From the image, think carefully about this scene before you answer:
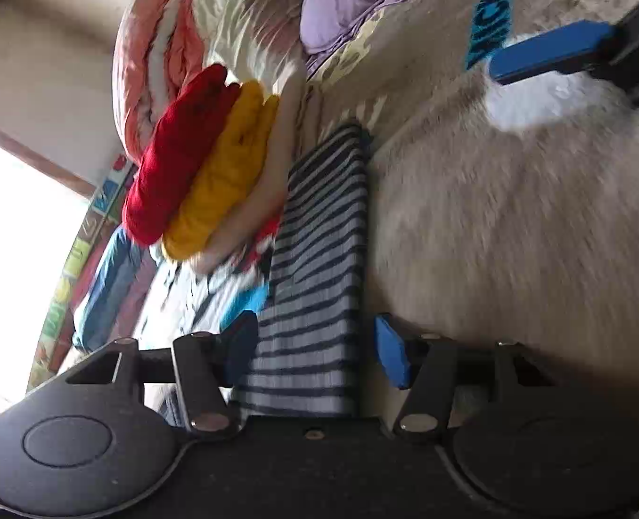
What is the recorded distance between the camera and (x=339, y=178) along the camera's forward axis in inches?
8.71

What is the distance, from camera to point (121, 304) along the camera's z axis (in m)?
1.115

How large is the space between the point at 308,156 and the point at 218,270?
0.657 ft

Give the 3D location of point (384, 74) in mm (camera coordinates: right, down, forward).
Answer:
(55, -154, 261)

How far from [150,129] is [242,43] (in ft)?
1.140

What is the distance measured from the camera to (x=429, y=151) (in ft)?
0.546

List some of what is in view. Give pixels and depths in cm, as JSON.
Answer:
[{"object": "brown fleece blanket", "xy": [525, 241], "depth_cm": 10.4}, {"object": "rolled pink-and-cream duvet", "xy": [201, 29], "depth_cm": 60.8}, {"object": "navy-and-white striped garment", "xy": [318, 264], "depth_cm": 20.6}]

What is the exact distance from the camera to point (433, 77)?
0.646 feet

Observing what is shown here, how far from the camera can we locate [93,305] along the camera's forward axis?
3.590 ft

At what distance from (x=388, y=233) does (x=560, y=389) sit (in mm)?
115

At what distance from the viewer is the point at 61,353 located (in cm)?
133.2

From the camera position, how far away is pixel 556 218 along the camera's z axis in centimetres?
9.6

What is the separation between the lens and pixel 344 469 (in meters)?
0.051

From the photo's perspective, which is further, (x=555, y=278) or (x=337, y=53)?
(x=337, y=53)

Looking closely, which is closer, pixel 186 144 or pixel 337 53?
pixel 186 144

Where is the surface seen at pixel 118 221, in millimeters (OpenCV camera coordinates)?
(-970, -173, 1490)

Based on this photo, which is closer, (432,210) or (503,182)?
(503,182)

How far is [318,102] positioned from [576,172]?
1.052ft
